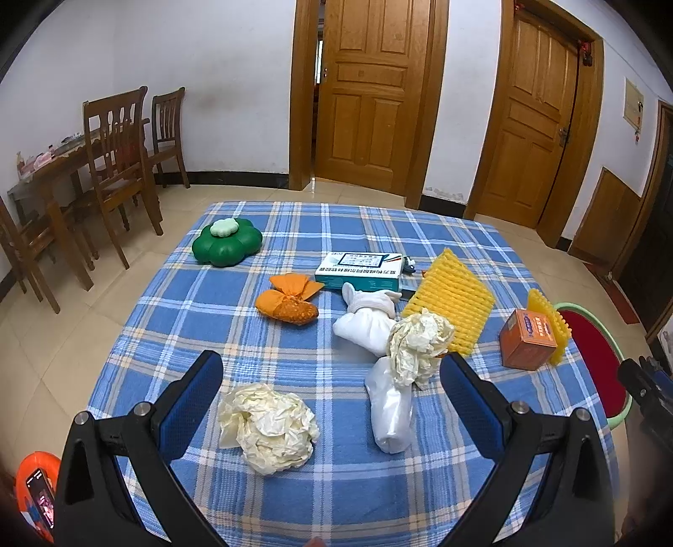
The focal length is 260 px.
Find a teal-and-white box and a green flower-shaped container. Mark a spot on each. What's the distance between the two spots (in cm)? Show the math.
Teal-and-white box: at (370, 272), depth ≈ 26.0 cm
Green flower-shaped container: at (218, 251), depth ≈ 29.2 cm
Gap in the image plane ≈ 17.9 cm
Depth gap = 29.2 − 26.0 = 3.2 cm
Distance = √(gap in the image plane² + depth gap²) = √(17.9² + 3.2²) = 18.2 cm
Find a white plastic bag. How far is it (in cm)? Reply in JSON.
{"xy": [391, 401], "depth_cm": 15.8}
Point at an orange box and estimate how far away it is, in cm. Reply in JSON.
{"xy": [526, 337], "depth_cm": 18.8}
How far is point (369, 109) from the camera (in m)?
1.62
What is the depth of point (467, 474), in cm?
13.5
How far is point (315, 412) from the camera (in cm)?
18.1
